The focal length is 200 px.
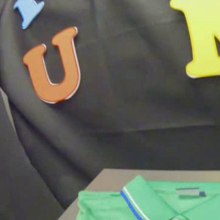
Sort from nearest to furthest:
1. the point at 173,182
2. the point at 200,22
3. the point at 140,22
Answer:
1. the point at 173,182
2. the point at 200,22
3. the point at 140,22

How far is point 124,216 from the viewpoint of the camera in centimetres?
20.5

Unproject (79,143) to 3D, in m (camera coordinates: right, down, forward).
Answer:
(-0.126, 0.143, 0.783)

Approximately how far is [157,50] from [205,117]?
27.3cm

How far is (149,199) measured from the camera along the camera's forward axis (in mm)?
210

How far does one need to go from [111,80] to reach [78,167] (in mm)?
454

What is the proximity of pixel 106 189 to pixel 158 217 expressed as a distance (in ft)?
0.40

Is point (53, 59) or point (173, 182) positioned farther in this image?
point (53, 59)

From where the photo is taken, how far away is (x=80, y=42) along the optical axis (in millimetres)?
653

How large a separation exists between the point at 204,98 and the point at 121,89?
0.26 meters

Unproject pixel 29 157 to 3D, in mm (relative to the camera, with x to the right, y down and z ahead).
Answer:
(-440, 231, 925)

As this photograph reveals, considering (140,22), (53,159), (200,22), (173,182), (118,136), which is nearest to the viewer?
(173,182)

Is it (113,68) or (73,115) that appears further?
(73,115)

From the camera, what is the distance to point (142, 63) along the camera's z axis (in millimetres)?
573

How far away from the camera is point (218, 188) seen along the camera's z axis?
204 millimetres

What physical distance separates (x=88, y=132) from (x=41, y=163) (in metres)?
0.37

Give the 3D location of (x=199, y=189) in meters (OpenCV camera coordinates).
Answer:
(0.112, 0.118, 0.213)

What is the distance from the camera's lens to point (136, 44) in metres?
0.56

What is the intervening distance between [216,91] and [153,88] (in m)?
0.19

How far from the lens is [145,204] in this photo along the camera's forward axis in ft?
0.67

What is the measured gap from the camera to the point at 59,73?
734 mm

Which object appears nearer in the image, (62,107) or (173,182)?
(173,182)

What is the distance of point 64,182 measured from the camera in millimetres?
882
